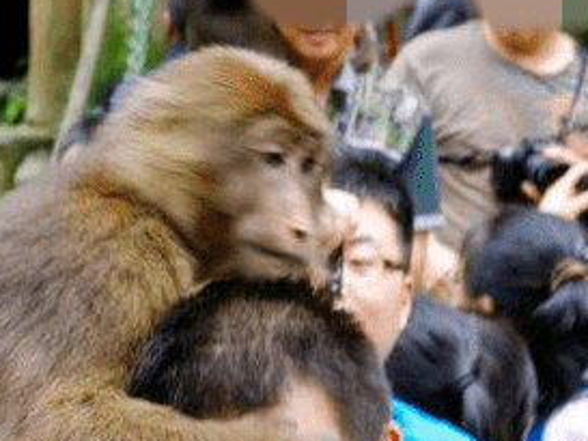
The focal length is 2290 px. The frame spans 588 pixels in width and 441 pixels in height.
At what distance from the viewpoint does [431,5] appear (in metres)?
6.19

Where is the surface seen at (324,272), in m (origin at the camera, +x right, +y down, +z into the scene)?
(0.04, 0.07, 3.26)

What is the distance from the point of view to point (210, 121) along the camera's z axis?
3441 millimetres

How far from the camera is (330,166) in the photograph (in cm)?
360

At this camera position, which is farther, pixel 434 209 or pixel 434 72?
pixel 434 72

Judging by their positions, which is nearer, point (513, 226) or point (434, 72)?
point (513, 226)

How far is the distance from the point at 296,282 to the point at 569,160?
2.49 metres

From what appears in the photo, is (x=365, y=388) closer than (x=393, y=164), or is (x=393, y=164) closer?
(x=365, y=388)

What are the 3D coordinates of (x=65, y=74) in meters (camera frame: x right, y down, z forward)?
(-0.70, -0.45, 6.98)

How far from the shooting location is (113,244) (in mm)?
2990

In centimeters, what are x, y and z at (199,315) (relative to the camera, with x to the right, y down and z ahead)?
(-9, 9, 227)

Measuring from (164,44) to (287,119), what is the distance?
3.08 m

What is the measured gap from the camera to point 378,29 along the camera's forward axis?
20.0ft

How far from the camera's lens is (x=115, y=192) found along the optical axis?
3129mm

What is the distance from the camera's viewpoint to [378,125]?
4.52 metres

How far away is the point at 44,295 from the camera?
2.87m

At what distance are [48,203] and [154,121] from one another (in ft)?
1.42

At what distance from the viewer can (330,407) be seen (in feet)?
7.31

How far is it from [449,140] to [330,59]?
0.74 m

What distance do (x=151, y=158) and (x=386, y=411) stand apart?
1070mm

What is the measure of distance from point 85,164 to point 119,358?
1.32 feet

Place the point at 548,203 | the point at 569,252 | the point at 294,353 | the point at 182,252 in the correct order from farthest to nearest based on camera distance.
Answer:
the point at 548,203 → the point at 569,252 → the point at 182,252 → the point at 294,353

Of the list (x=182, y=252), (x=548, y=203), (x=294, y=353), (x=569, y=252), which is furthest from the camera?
(x=548, y=203)
